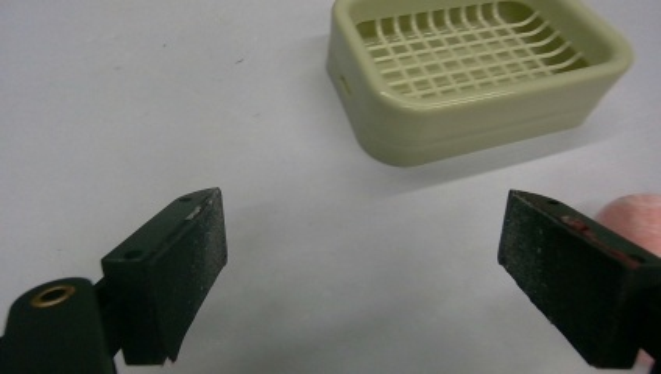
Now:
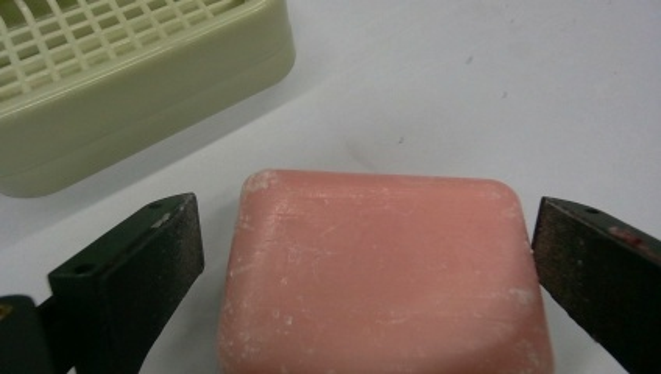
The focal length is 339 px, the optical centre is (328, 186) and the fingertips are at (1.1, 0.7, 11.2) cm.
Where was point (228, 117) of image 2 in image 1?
[538, 144]
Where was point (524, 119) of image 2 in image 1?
out of view
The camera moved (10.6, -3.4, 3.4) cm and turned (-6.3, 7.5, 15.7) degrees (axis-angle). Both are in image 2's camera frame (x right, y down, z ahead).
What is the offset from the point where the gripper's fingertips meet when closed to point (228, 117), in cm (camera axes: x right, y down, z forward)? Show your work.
In image 1: (538, 144)
Lens distortion: small
Without the rotation = (538, 144) rotated by (6.3, -7.5, -15.7) degrees = (463, 62)
Disparity in x = 463 - 228 = 235 px
Pixels from centre = 463 - 328 = 135 px
Depth = (focal length × move right - pixels from centre × move ahead) / disparity = (339 × 10.6 - 135 × 3.4) / 235 = (3593.4 - 459) / 235 = 3134.4 / 235 = 13.3 cm
Right of the camera = (x - centre x) × depth / focal length = (228 - 328) × 13.3 / 339 = -3.9 cm
Down from the camera = (y - centre y) × depth / focal length = (117 - 186) × 13.3 / 339 = -2.7 cm
Offset = (right, down, depth) - fingertips = (-3.9, -2.7, 13.3) - (1.1, 0.7, 11.2) = (-5.0, -3.4, 2.1) cm
If I closed now, would that point be between the fingertips? no
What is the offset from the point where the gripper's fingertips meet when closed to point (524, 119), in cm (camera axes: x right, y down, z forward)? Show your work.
In image 1: out of view, so can't triangulate
Depth by eye ≈ 13.4 cm
Right of the camera = (x - centre x) × depth / focal length = (524 - 328) × 13.4 / 339 = 7.7 cm
Down from the camera = (y - centre y) × depth / focal length = (119 - 186) × 13.4 / 339 = -2.6 cm
Offset = (right, down, depth) - fingertips = (7.7, -2.6, 13.4) - (1.1, 0.7, 11.2) = (6.6, -3.3, 2.2) cm
If I closed now, would that point be between the fingertips? no
